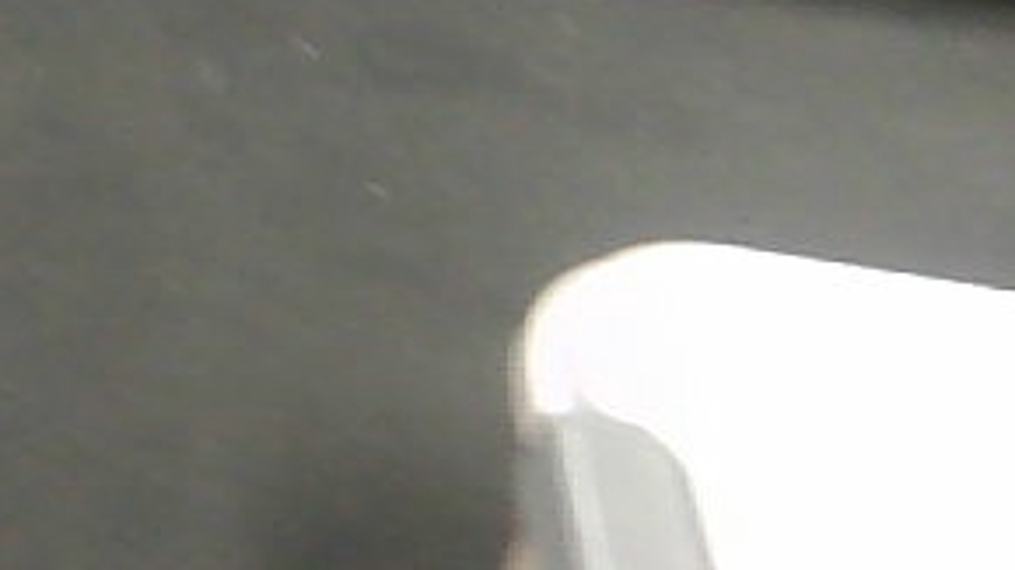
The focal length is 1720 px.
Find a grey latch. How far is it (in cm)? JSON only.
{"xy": [610, 519], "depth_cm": 35.7}
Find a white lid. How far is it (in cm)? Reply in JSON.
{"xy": [946, 473], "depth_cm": 40.4}
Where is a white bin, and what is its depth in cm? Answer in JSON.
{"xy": [852, 477], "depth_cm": 39.7}
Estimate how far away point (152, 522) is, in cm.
56.5
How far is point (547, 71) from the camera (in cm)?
86.2
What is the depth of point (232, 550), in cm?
56.5
